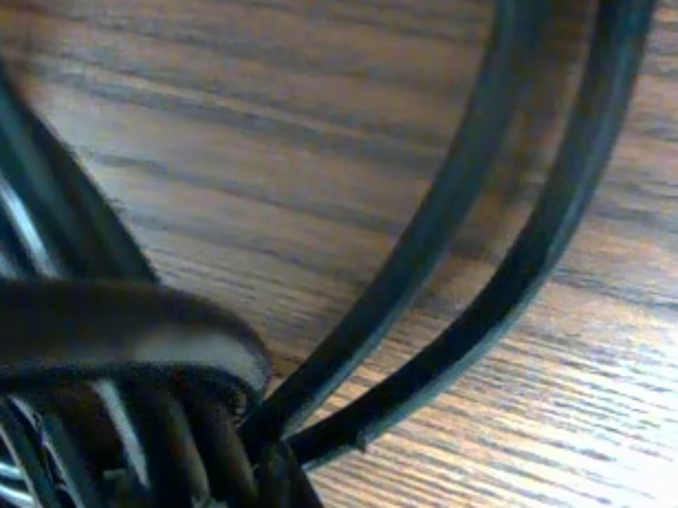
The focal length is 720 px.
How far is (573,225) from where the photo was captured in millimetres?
94

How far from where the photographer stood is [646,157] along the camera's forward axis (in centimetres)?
9.1

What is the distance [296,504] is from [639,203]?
0.181ft

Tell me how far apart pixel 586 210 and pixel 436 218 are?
0.018 metres

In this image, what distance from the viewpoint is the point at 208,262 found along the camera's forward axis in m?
0.114

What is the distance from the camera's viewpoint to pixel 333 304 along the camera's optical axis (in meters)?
0.110

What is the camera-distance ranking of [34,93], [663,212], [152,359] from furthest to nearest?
[34,93] > [663,212] > [152,359]

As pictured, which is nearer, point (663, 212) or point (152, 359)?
point (152, 359)

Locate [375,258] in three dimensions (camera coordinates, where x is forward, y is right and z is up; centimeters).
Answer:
(10.5, 0.5, 0.0)

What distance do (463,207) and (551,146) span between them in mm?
13

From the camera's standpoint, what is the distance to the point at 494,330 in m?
0.100

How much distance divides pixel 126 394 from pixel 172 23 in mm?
59

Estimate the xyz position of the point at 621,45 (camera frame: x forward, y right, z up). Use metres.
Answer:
(0.086, 0.032, 0.024)

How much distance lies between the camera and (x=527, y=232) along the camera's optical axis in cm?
9.6

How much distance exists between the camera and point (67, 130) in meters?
0.114

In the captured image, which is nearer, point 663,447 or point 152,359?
point 152,359

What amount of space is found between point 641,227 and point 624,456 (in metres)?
0.032

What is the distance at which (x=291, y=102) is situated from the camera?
102 mm

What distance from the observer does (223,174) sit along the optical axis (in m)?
0.109

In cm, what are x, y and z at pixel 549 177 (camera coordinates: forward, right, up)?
(9.4, 2.6, 1.0)

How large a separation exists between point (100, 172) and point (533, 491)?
0.272ft

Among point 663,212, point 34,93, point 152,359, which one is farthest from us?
point 34,93
